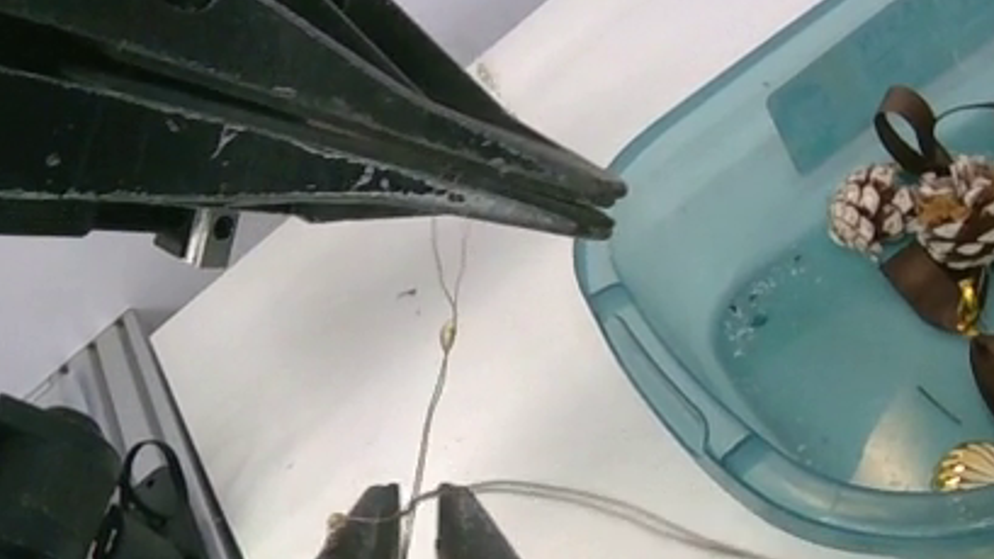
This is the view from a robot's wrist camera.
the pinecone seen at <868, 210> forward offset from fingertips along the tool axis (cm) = 23.9
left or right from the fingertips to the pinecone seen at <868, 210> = right
